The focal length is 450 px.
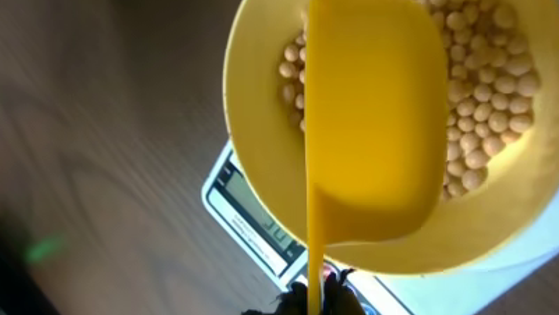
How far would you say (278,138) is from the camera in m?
0.186

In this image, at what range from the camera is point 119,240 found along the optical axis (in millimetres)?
363

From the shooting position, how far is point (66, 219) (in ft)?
1.294

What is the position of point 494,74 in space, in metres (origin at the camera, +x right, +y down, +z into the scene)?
(0.076, -0.029, 0.155)

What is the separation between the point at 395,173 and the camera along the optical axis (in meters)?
0.097

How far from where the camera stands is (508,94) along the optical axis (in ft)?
0.508

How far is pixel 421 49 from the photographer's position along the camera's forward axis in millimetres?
99

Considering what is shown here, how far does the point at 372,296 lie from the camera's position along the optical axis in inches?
9.10

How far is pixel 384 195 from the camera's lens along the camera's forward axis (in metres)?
0.097

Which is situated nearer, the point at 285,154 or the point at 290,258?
the point at 285,154

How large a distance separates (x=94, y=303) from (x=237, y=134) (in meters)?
0.302

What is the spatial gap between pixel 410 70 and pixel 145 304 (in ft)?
1.079

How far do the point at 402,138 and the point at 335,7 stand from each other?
3.3 cm

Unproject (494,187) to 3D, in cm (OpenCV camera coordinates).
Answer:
(7.9, 1.1, 16.1)

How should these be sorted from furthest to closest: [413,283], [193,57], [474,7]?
[193,57], [413,283], [474,7]

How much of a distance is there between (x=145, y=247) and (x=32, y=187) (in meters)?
0.138

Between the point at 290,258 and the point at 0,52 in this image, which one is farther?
the point at 0,52

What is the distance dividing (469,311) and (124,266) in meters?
0.268

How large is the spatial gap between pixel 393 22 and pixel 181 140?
8.80 inches

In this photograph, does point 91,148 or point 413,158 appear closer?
point 413,158

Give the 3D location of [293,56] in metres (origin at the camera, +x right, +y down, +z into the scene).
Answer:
(0.006, -0.040, 0.181)

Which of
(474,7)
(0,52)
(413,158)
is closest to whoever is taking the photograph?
(413,158)

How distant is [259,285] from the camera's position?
29.7 cm
